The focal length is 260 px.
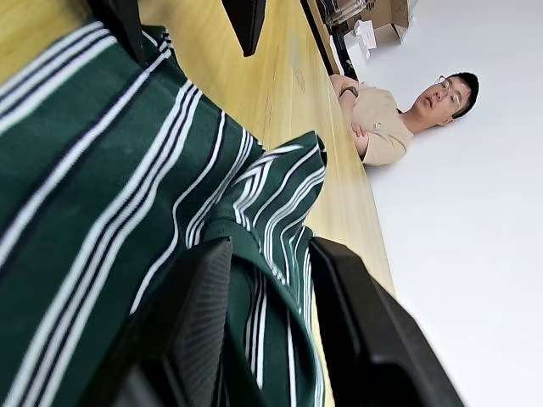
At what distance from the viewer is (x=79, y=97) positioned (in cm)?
8.8

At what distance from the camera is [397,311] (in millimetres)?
61

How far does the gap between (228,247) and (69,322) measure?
5.2cm

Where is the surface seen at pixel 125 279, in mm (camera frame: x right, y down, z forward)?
(-50, 20, 89)

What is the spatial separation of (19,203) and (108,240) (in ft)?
0.083

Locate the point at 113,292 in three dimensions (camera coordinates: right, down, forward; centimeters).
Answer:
(-5.2, 2.4, 8.4)

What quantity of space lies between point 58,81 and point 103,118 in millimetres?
16

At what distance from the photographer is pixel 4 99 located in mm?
71

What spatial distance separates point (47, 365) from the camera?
0.066 metres

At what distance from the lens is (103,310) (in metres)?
0.081

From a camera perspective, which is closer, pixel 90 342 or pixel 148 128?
pixel 90 342

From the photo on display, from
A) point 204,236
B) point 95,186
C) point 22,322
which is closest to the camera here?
point 22,322

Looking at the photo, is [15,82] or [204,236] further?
[204,236]

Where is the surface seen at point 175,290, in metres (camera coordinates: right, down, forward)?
(-0.025, 0.018, 0.067)

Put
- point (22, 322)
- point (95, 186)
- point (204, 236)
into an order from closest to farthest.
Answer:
point (22, 322) → point (95, 186) → point (204, 236)

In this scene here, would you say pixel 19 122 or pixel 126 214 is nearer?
pixel 19 122

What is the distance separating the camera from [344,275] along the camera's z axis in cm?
7.0

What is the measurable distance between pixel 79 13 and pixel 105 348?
0.426ft

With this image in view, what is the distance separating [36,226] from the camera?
0.071 meters

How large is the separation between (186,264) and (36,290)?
0.125ft

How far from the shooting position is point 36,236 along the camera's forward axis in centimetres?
7.0

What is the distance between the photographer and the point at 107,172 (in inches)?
3.58

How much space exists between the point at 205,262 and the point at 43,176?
53mm
